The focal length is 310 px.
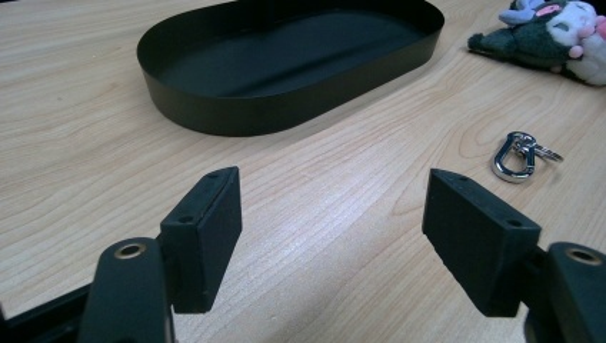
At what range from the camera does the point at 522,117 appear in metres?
0.24

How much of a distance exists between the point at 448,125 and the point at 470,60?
0.12 metres

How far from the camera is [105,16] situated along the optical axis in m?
0.34

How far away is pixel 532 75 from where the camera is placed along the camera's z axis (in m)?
0.29

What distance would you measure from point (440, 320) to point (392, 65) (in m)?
0.20

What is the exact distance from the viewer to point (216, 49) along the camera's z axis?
0.29 m

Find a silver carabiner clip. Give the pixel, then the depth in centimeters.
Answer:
[516, 155], 21.0 centimeters

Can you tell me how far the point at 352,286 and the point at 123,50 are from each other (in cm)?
28.7

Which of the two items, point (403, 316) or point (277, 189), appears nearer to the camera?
point (403, 316)

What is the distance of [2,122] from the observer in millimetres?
207

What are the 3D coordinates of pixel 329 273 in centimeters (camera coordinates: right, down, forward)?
(1.2, 4.8, 14.7)

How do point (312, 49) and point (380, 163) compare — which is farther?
point (312, 49)

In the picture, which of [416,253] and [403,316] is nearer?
[403,316]

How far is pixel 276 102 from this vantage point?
0.650 feet

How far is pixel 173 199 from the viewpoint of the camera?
0.17 metres

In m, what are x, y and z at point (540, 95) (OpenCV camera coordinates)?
(0.207, -0.067, 0.268)

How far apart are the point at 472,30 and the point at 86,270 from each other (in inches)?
16.63

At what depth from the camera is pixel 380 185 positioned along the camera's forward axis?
0.19 meters
